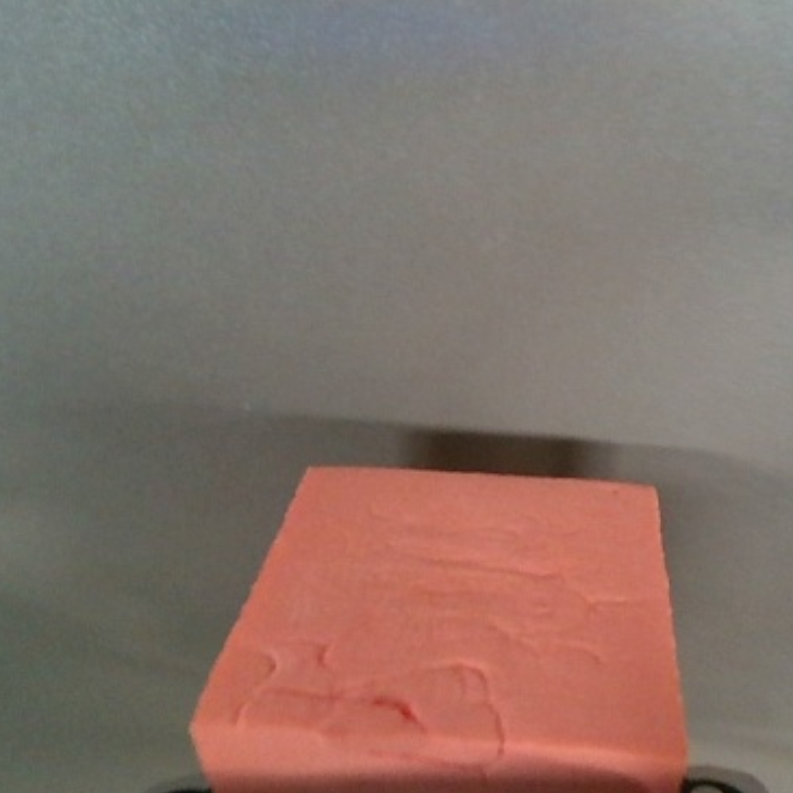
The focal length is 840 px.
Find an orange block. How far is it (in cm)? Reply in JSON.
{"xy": [439, 718], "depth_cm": 10.6}
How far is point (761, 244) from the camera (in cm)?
15.4
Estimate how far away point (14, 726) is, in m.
0.23
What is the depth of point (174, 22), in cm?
14.9
